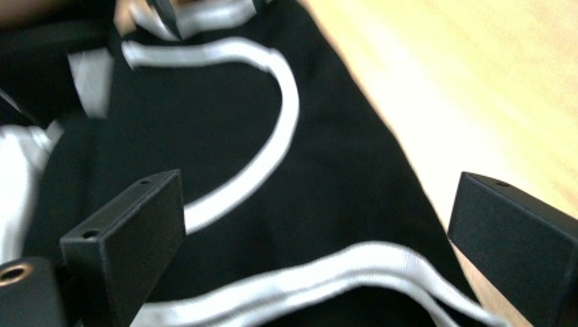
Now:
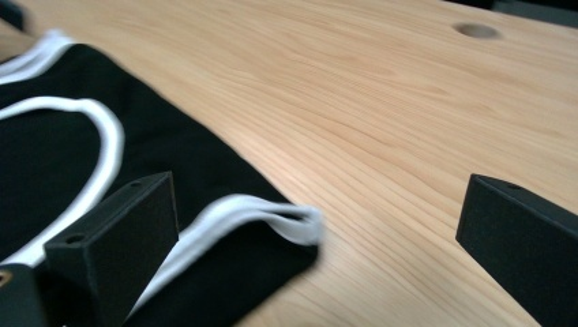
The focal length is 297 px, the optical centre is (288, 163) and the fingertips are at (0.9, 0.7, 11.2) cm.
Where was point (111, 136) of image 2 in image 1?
[289, 107]
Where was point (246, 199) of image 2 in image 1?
[415, 264]
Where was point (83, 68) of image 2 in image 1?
[285, 20]
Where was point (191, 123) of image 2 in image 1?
[374, 118]
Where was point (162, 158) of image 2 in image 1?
[332, 153]
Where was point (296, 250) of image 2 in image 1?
out of view
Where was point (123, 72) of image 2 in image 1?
[318, 31]
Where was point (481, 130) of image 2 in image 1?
out of view
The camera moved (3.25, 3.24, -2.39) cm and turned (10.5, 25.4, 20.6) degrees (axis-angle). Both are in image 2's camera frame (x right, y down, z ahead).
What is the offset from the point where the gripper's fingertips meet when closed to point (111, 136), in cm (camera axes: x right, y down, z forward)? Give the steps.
Match in image 1: (289, 107)
Lens distortion: small
With the camera's turn undone = (289, 107) rotated by (-10.5, -25.4, -20.6) degrees = (140, 188)
Disparity in y = 188 - 136 = 52 px
Pixels from centre = 188 - 163 = 25 px
Depth = (focal length * move down - pixels from centre * move ahead) / disparity = (297 * 3.24 - 25 * (-2.39)) / 52 = (962.28 - (-59.75)) / 52 = 1022.03 / 52 = 19.7 cm
Right of the camera = (x - centre x) * depth / focal length = (111 - 288) * 19.7 / 297 = -11.7 cm
Down from the camera = (y - centre y) * depth / focal length = (136 - 163) * 19.7 / 297 = -1.8 cm
From the fingertips = (right, down, depth) - fingertips = (-11.7, -1.8, 19.7) - (0.9, 0.7, 11.2) = (-12.6, -2.5, 8.5) cm
Would the fingertips close on that exact spot? no
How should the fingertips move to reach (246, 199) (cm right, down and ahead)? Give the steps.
Match in image 1: (415, 264)
Lens distortion: small
With the camera's turn undone = (415, 264) rotated by (-10.5, -25.4, -20.6) degrees = (317, 286)
Disparity in y = 286 - 199 = 87 px
Pixels from centre = 286 - 163 = 123 px
Depth = (focal length * move down - pixels from centre * move ahead) / disparity = (297 * 3.24 - 123 * (-2.39)) / 87 = (962.28 - (-293.97)) / 87 = 1256.25 / 87 = 14.4 cm
Right of the camera = (x - centre x) * depth / focal length = (246 - 288) * 14.4 / 297 = -2.0 cm
Down from the camera = (y - centre y) * depth / focal length = (199 - 163) * 14.4 / 297 = 1.7 cm
From the fingertips = (right, down, depth) - fingertips = (-2.0, 1.7, 14.4) - (0.9, 0.7, 11.2) = (-2.9, 1.0, 3.2) cm
Would the fingertips close on that exact spot? no
